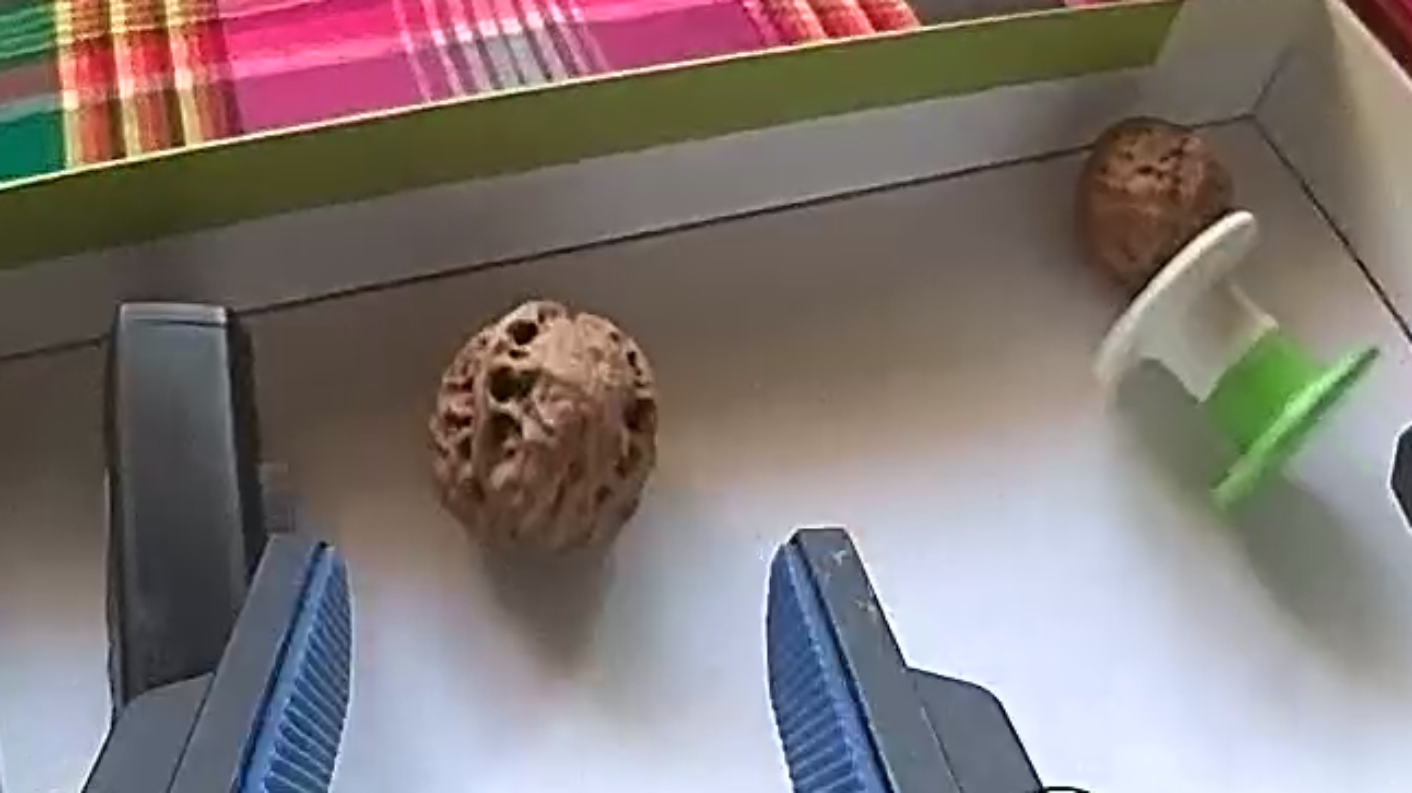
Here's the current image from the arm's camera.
Which would be the incorrect pick if the instruction was 'take the one on the left in this view', the brown walnut @ <545, 420> or the green-and-white spool @ <1233, 357>? the green-and-white spool
After a horizontal flip of this frame, like a selfie preview, where would the shallow white box @ <1386, 143> appear: right or left? left
If the arm must stay on the far side of the green-and-white spool @ <1233, 357> from the brown walnut @ <545, 420>, which side of the green-and-white spool @ <1233, 357> should it be on, right or left? right
